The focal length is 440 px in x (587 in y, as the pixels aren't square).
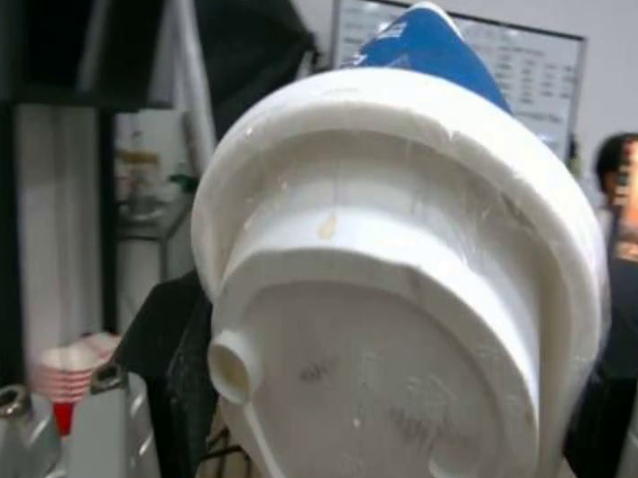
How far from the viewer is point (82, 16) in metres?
0.726

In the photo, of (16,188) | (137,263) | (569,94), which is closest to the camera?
(16,188)

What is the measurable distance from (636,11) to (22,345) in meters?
3.140

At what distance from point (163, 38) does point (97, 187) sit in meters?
0.334

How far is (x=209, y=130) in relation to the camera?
104.6cm

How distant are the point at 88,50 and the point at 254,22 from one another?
1.447ft

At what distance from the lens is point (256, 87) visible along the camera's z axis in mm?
1129

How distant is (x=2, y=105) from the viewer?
2.074 ft

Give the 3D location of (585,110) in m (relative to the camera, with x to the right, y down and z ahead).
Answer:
(1.593, -0.577, 2.564)

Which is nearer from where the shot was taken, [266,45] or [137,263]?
[266,45]

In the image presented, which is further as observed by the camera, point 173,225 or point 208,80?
point 173,225

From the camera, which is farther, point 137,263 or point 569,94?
point 569,94

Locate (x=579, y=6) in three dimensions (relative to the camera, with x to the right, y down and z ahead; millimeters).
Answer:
(1498, -1001, 2470)

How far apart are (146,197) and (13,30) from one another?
1.088 metres

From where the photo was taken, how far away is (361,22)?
231.9 centimetres

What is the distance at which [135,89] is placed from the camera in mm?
964

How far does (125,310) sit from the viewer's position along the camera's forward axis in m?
1.347

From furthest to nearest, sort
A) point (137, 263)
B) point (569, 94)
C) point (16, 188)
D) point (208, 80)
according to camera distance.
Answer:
point (569, 94) → point (137, 263) → point (208, 80) → point (16, 188)

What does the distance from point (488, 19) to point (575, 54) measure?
1.792 feet

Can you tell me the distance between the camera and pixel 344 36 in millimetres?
2320

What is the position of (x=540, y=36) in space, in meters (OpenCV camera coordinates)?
(1.260, -0.861, 2.449)

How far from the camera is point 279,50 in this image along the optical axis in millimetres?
1160

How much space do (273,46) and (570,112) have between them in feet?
6.992
